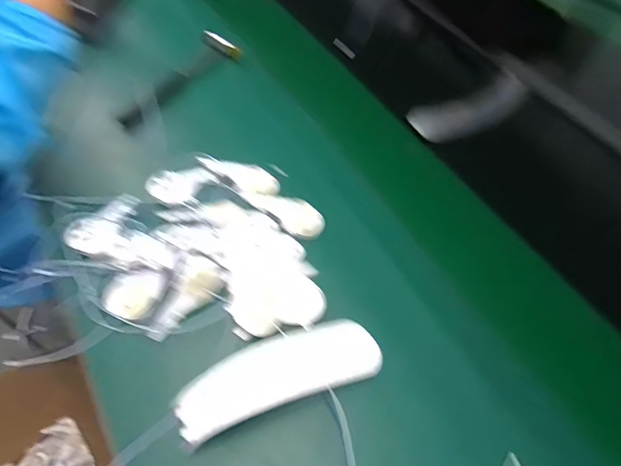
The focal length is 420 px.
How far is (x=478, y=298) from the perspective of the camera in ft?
2.233

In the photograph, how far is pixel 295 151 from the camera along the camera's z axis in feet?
2.619

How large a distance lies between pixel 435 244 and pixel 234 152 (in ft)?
1.318

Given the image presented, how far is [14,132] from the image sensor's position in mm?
436

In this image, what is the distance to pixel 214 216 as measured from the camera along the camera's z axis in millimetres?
510

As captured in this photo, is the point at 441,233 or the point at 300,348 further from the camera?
the point at 441,233

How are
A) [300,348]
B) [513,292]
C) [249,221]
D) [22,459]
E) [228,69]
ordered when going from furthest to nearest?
[22,459]
[228,69]
[513,292]
[249,221]
[300,348]

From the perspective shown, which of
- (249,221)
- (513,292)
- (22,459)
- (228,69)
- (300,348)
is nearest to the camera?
(300,348)

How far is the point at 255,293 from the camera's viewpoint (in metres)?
0.451

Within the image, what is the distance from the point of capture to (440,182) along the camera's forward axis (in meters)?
0.753

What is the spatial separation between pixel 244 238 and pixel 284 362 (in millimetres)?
160

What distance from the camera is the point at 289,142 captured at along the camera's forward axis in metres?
0.797

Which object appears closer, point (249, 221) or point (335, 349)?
point (335, 349)

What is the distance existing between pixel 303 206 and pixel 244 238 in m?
0.091

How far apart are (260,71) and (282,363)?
56.7 centimetres

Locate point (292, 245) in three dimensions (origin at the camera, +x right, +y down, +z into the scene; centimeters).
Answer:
(-2.1, 1.4, 49.3)

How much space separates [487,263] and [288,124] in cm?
43.2

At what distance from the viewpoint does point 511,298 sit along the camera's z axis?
643mm

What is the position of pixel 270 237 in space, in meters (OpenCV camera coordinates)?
(-0.046, 0.006, 0.496)

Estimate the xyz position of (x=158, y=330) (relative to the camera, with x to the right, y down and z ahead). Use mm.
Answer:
(-156, 100, 434)

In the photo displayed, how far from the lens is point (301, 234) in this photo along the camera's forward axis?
0.515 metres

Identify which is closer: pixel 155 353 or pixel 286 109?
pixel 155 353

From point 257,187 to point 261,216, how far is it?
0.164 feet
